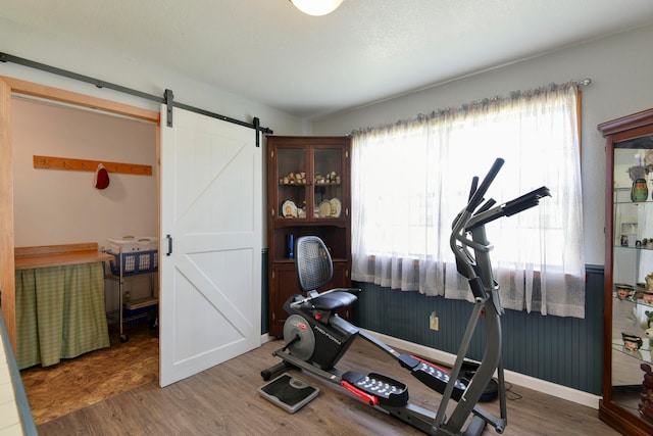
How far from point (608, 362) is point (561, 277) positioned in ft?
1.85

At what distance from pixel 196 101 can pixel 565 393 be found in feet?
12.3

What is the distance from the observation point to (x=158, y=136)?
2328 mm

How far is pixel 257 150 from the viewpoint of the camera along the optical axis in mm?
2998

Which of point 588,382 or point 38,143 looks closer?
point 588,382

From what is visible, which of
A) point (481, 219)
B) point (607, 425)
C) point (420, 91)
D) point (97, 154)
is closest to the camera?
point (481, 219)

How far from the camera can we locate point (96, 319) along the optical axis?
291 cm

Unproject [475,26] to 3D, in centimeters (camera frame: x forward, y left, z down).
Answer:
(180, -94, -121)

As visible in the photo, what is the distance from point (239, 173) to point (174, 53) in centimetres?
108

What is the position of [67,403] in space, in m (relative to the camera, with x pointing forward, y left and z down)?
(2.06, 1.86, 1.34)

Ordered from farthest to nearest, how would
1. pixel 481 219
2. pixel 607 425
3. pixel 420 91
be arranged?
pixel 420 91
pixel 607 425
pixel 481 219

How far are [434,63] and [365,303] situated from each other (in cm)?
241

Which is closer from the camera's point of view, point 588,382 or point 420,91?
point 588,382

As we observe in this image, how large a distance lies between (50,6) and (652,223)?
12.5 feet

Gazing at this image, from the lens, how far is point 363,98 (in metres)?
2.98

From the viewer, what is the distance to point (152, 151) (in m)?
3.95

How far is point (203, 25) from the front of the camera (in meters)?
1.80

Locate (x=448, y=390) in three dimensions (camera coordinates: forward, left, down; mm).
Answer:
(1545, -659, 932)

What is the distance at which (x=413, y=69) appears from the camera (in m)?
2.37

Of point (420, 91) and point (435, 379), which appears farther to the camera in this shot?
point (420, 91)

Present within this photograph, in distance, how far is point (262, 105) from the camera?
3.16 meters

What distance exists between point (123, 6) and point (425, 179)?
8.10 feet

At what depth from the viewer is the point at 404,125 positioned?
2.83m
